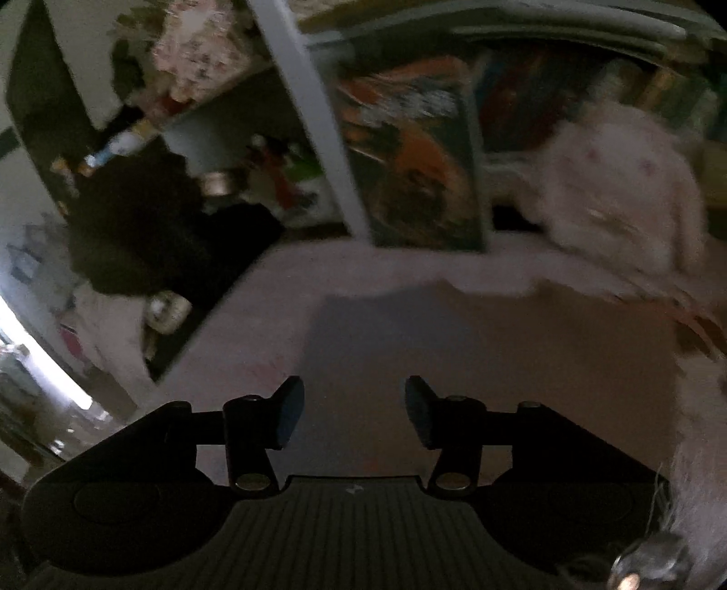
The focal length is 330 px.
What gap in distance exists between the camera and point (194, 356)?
432 mm

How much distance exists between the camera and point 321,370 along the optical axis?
0.325 metres

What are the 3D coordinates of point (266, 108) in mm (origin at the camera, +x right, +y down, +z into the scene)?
(-197, -451, 684)

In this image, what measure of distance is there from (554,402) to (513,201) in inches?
10.70

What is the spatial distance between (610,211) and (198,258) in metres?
0.564

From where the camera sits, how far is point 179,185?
517 millimetres

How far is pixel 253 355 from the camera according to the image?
0.391 metres

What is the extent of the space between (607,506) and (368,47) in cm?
56.5

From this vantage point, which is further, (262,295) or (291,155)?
(291,155)

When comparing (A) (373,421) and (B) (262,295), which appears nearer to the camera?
(A) (373,421)

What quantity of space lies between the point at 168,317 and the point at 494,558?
51.1 cm

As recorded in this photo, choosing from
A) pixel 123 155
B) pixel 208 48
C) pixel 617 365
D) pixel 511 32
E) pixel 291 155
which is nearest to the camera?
pixel 617 365

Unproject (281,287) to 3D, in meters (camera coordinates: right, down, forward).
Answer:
(-0.102, -0.021, 0.484)

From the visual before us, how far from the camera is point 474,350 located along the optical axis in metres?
0.279

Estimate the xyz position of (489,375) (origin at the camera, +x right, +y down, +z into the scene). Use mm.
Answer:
(112, 60, 256)

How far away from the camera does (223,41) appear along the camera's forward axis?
353mm

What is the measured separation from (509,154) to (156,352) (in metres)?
0.581

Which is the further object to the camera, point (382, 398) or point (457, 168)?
point (457, 168)

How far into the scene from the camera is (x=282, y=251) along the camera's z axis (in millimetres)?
569

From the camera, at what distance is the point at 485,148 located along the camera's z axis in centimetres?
40.5

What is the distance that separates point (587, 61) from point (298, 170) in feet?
1.622

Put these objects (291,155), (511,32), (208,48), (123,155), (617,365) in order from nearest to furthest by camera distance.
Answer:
1. (617,365)
2. (511,32)
3. (208,48)
4. (123,155)
5. (291,155)

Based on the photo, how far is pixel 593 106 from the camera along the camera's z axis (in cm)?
23.8
